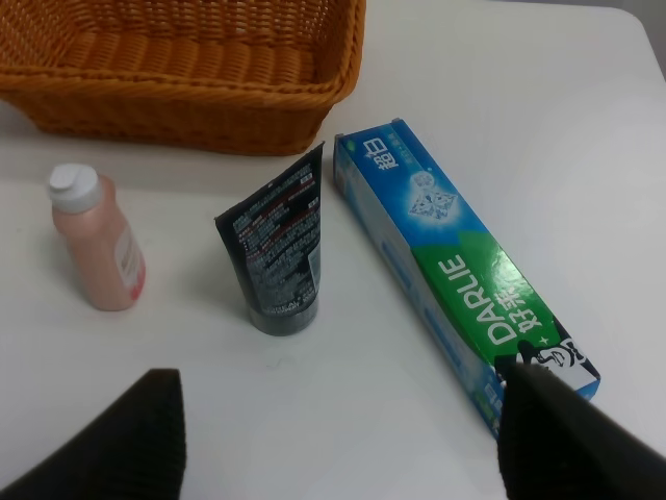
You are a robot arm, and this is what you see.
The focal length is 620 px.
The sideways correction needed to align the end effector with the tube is 33 millimeters to the left.
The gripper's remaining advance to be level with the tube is 230 millimeters.
